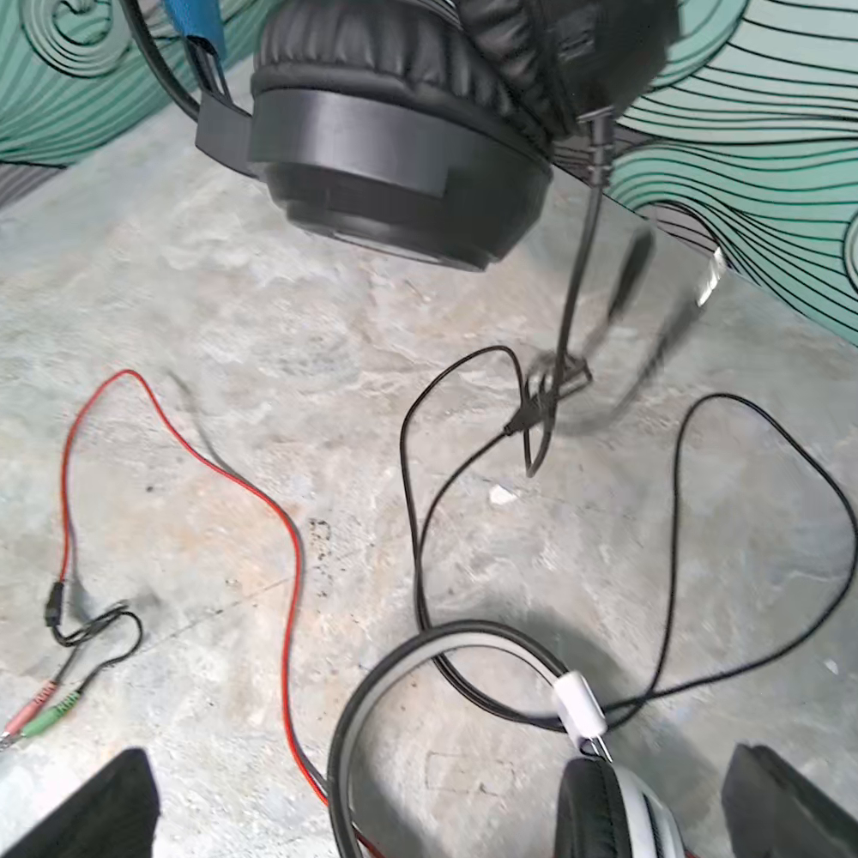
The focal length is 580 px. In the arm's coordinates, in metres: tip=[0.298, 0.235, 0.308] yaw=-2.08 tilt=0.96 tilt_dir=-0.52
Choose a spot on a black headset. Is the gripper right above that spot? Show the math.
Black headset: at (402, 129)
Spot straight below the gripper: (428, 779)
Gap right in the picture ≈ -0.009 m
Gap up in the picture ≈ 0.149 m
Picture right, in the arm's axes = (cos(yaw), sin(yaw)) = (cos(-2.08), sin(-2.08)) = (-0.487, -0.873)
Picture up, in the arm's axes = (-sin(yaw), cos(yaw)) = (0.873, -0.487)
Move = gap right · picture right + gap up · picture up = -0.009 · (-0.487, -0.873) + 0.149 · (0.873, -0.487) = (0.134, -0.065) m
New position = tip + move = (0.298, 0.235) + (0.134, -0.065) = (0.432, 0.170) m
Distance to move = √(0.134² + (-0.065)²) = 0.149 m
Lined up (within 0.02 m)? 0.149 ≥ 0.02, so no
